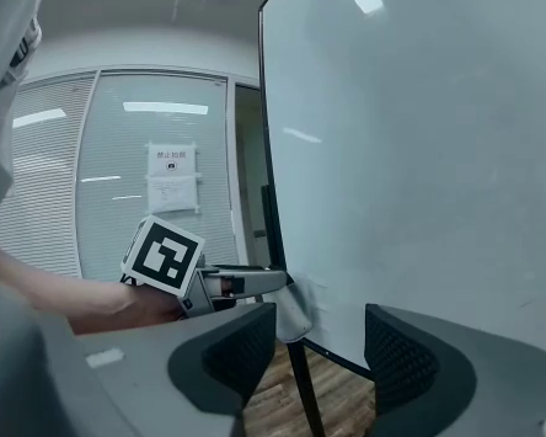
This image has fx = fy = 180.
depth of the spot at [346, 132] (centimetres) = 20.2
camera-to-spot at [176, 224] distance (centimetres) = 123.6
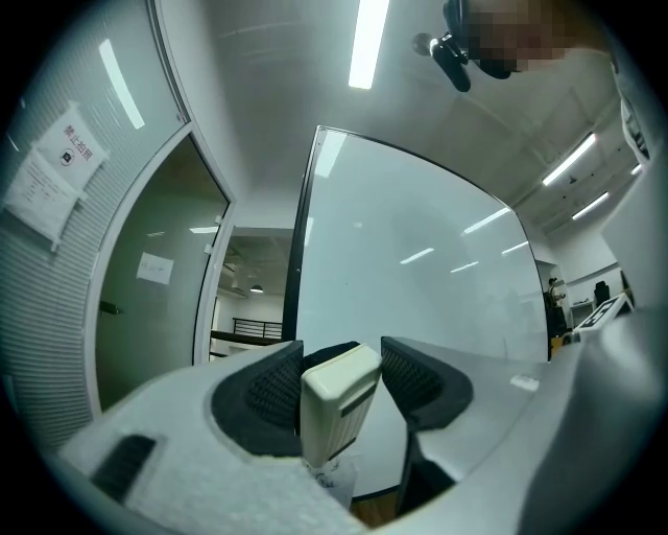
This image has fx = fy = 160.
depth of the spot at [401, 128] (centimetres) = 171.8
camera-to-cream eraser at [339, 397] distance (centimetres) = 6.4
